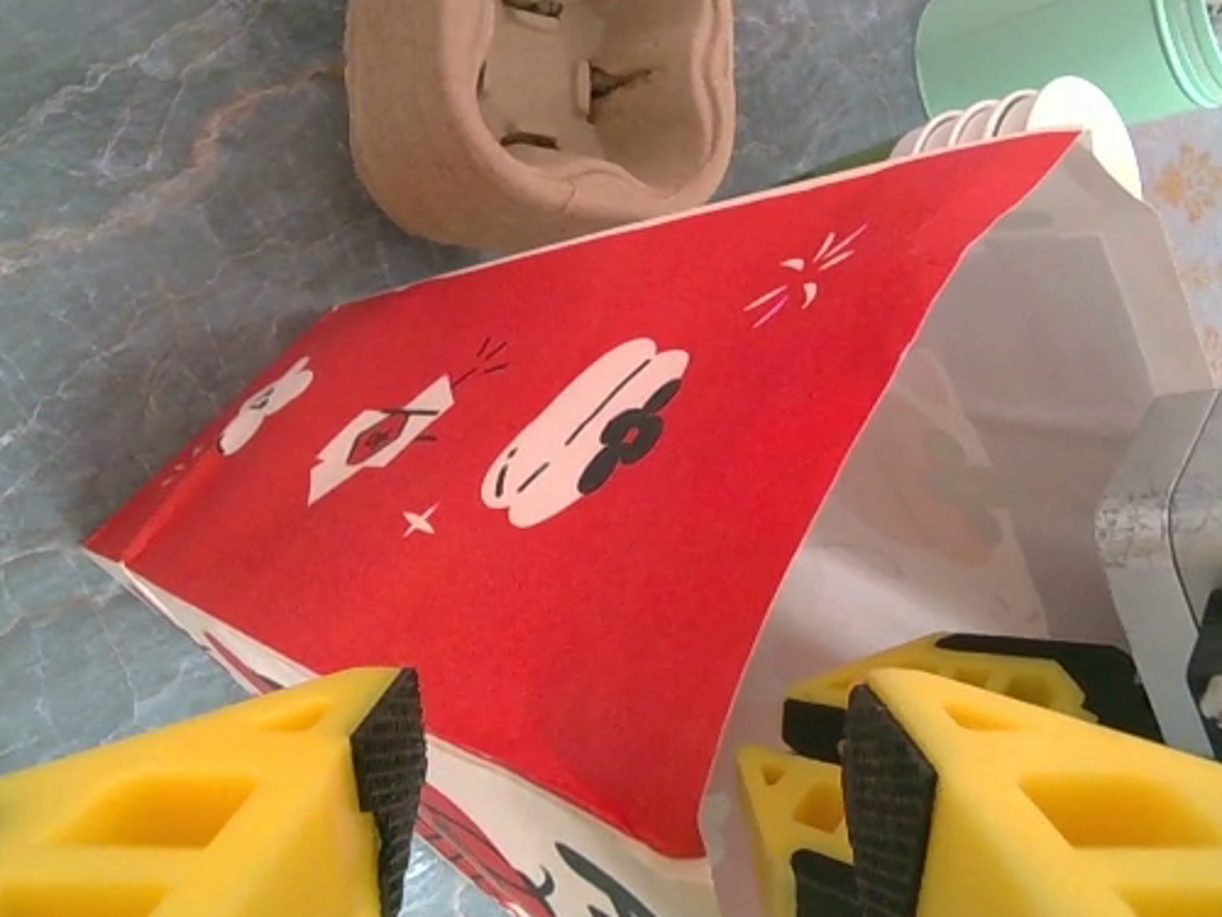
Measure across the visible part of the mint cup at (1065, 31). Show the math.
True size ≈ 15.2 cm
Opposite edges: (917, 64), (1204, 1)
Apparent size = √((1204 - 917)² + (64 - 1)²) = 294 px
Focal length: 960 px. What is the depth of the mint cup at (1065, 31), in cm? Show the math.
Distance from the camera = focal length · true size / apparent size = 960 · 15.2 / 294 = 49.6 cm
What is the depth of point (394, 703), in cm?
8.5
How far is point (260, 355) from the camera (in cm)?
31.9
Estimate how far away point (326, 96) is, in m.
0.338
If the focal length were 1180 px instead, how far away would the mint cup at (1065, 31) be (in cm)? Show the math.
Distance from the camera = focal length · true size / apparent size = 1180 · 15.2 / 294 = 61.0 cm
